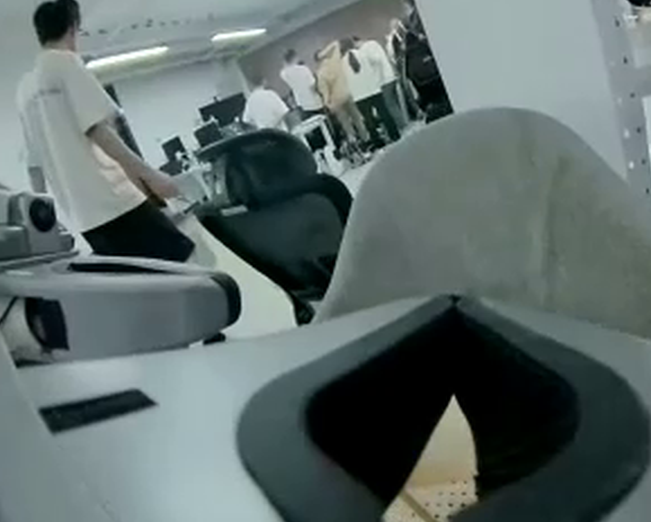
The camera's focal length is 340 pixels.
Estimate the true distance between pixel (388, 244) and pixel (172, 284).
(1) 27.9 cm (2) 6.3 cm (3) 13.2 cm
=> (1)
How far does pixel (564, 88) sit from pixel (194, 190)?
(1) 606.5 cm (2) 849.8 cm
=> (1)
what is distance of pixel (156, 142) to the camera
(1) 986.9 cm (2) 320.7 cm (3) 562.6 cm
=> (3)
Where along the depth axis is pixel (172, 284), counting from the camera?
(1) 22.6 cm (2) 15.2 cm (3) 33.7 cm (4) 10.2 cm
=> (2)
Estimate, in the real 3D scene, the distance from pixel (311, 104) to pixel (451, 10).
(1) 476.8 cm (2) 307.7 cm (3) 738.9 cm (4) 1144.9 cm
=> (1)
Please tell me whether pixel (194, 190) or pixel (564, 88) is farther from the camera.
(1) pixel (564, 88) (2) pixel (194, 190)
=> (2)
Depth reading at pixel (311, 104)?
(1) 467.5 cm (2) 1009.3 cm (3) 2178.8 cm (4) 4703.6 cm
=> (1)
